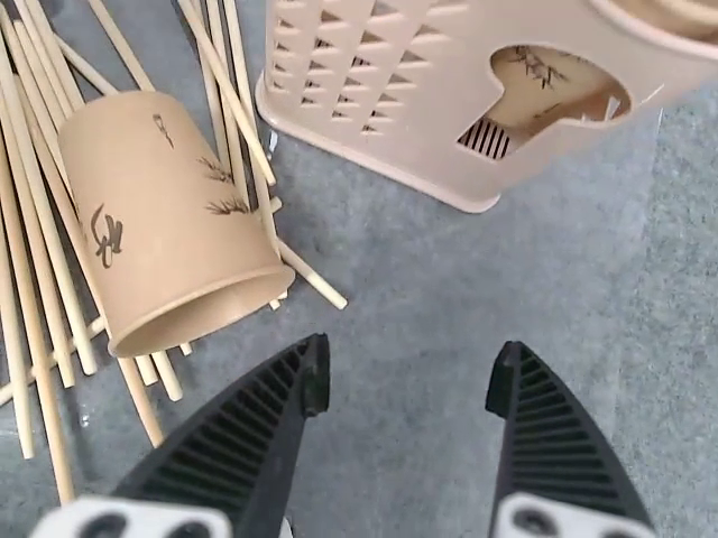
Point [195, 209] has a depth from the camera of 17.7 centimetres.
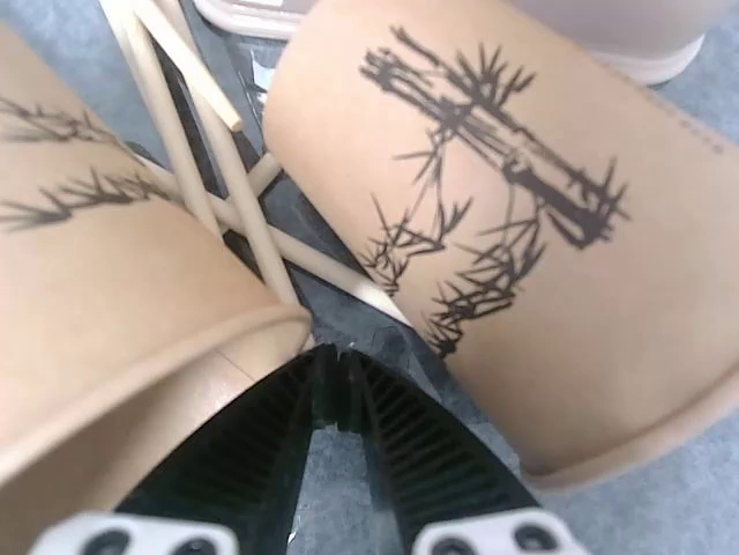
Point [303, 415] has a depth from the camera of 10.9 centimetres.
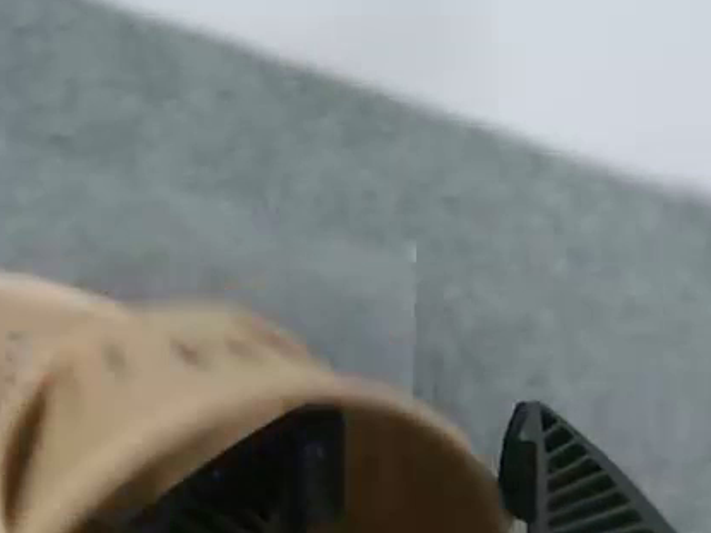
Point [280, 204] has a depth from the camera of 40.6 centimetres.
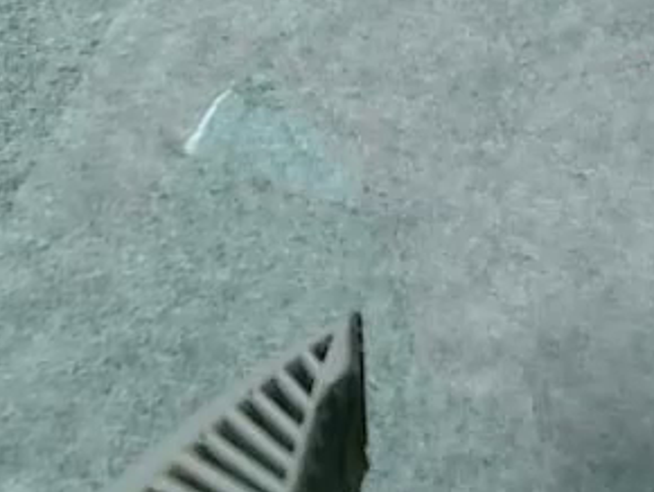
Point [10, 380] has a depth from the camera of 22.7 centimetres.
